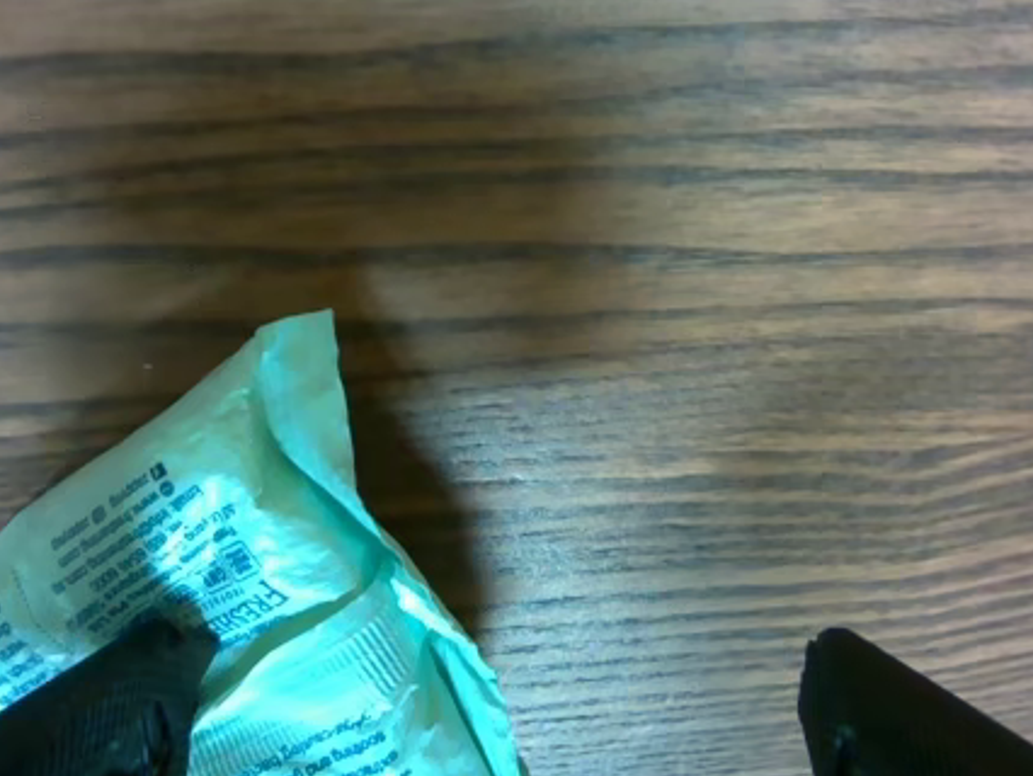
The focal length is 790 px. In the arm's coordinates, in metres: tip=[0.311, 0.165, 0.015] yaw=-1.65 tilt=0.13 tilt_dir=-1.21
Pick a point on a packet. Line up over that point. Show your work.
Packet: at (212, 529)
Going straight down, the gripper lands at: (487, 561)
Offset right in the image ~ -0.032 m
Offset up in the image ~ 0.019 m
Image right, in the arm's axes = (cos(yaw), sin(yaw)) = (cos(-1.65), sin(-1.65)) = (-0.079, -0.997)
Image up, in the arm's axes = (-sin(yaw), cos(yaw)) = (0.997, -0.079)
Move = offset right * image right + offset up * image up = -0.032 * (-0.079, -0.997) + 0.019 * (0.997, -0.079) = (0.021, 0.030) m
New position = tip + move = (0.311, 0.165) + (0.021, 0.030) = (0.332, 0.195) m
Length of the move = sqrt(0.021**2 + 0.030**2) = 0.037 m
Lined up already (within 0.02 m)? 0.037 >= 0.02, so no
